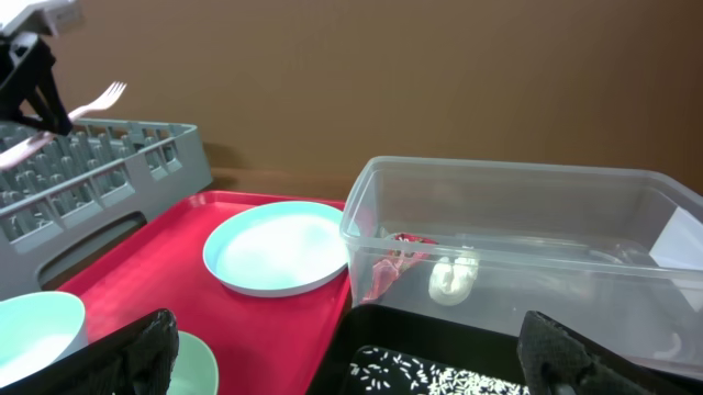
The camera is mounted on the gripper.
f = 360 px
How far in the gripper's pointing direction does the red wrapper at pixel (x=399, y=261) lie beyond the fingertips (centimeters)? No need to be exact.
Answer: About 16 cm
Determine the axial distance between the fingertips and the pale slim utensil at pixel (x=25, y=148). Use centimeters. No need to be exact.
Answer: About 26 cm
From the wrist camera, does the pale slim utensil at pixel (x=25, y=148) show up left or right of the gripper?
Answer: Left
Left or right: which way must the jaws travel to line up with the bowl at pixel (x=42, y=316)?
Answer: Left
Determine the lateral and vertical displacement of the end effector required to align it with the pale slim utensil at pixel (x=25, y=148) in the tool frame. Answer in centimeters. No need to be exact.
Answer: Left 32 cm; down 3 cm
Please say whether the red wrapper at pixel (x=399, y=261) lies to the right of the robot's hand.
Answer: Yes
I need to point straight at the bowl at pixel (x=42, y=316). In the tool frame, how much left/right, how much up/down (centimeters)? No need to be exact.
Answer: Left 27 cm; down 16 cm
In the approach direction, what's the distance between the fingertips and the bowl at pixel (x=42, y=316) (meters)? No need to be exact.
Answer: About 0.17 m
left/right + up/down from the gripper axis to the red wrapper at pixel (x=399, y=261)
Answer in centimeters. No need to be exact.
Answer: Right 4 cm; down 9 cm
